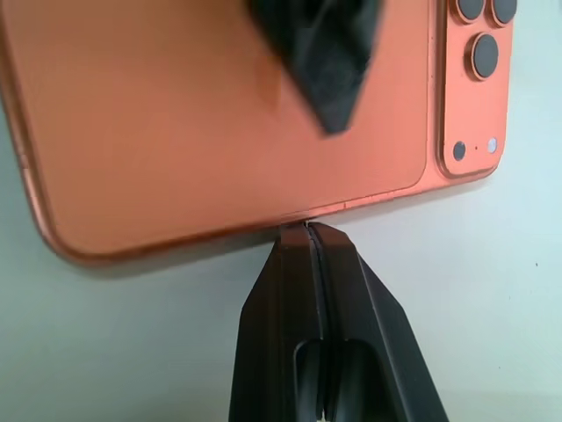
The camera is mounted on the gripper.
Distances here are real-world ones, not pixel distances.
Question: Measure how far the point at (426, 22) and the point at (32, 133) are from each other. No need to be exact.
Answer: about 12cm

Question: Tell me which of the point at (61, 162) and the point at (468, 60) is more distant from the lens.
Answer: the point at (468, 60)

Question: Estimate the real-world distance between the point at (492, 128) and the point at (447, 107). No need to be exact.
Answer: about 3cm

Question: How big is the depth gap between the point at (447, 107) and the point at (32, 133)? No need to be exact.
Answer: about 5cm

